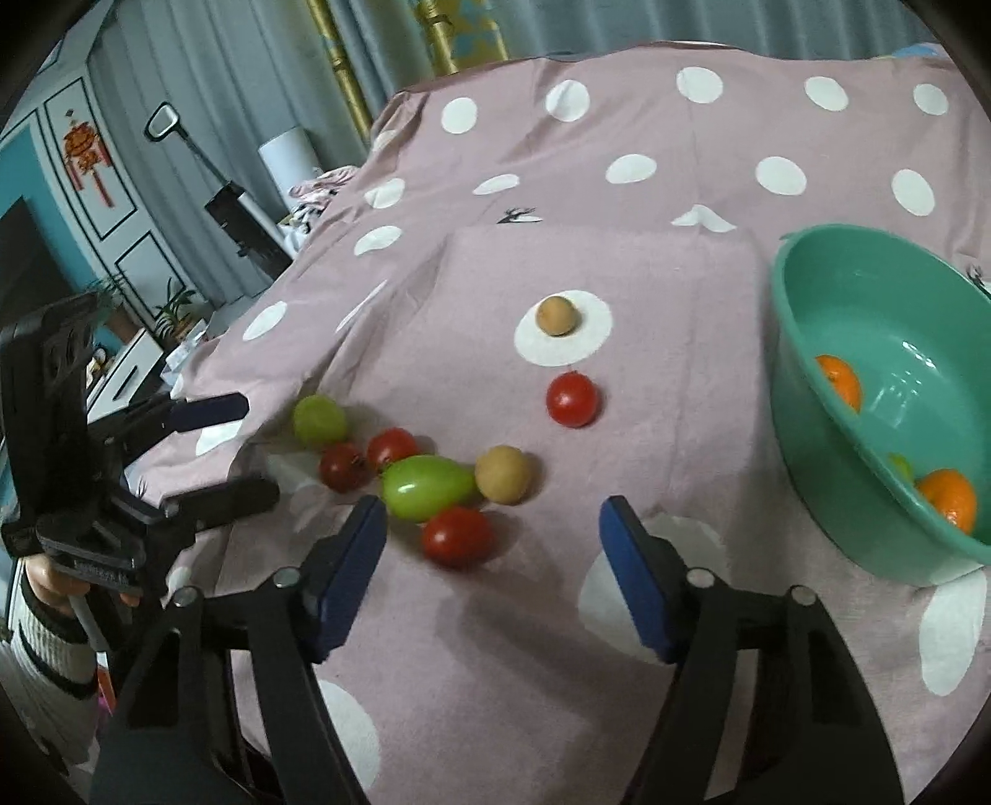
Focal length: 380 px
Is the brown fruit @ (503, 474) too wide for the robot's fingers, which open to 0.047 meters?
No
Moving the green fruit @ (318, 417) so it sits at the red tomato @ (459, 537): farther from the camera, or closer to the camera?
Closer
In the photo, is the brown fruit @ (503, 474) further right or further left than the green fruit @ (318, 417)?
Right
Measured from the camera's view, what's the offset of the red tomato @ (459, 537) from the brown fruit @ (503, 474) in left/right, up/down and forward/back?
0.019 meters left, 0.024 meters down, 0.019 meters back
